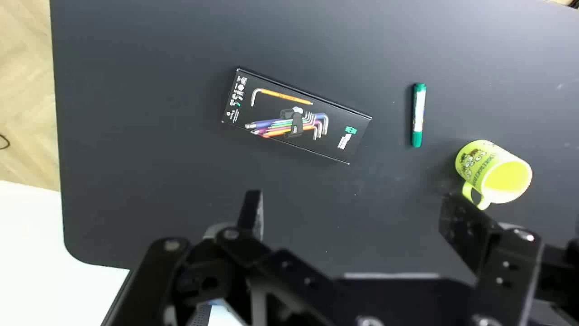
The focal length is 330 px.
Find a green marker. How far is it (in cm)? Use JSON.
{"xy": [419, 86], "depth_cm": 57.7}
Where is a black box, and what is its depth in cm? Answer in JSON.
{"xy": [284, 114], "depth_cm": 56.7}
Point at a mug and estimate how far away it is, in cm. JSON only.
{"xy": [495, 172], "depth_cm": 60.8}
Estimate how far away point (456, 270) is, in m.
0.790
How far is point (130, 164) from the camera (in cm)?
62.8
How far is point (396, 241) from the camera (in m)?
0.740
